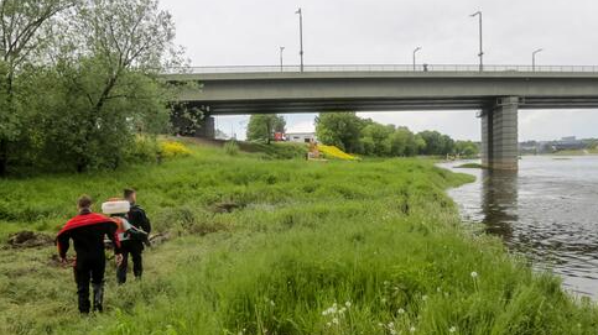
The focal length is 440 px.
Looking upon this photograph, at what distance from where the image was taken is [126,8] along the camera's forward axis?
94.1ft

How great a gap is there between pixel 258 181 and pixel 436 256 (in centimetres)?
1994

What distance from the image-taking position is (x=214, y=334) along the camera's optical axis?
16.0 ft

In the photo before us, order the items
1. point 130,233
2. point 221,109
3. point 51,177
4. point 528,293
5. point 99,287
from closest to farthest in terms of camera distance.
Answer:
point 528,293 < point 99,287 < point 130,233 < point 51,177 < point 221,109

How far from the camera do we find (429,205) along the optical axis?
20.4 m

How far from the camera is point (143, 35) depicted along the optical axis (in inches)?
1155

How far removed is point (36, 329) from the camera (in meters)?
6.58

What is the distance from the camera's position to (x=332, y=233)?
433 inches

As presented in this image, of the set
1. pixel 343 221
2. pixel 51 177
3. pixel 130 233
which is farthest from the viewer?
pixel 51 177

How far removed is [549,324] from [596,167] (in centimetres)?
8088

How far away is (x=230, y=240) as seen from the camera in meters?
12.4

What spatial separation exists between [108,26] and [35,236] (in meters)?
18.3

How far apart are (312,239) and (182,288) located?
3.54 metres

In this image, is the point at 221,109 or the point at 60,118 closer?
the point at 60,118

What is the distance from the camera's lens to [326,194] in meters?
23.7

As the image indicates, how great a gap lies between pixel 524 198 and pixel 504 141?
105ft

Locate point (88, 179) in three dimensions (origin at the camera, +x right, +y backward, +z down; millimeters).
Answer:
(-10902, -23467, 690)

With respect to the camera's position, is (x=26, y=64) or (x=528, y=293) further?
(x=26, y=64)

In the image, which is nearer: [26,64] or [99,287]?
[99,287]

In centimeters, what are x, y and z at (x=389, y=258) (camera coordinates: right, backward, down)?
(164, -789, 167)

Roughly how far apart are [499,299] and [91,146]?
24.0m

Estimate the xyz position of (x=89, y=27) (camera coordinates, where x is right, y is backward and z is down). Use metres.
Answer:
(-12.42, -27.30, -8.29)

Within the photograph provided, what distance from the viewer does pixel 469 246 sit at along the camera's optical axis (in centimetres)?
967
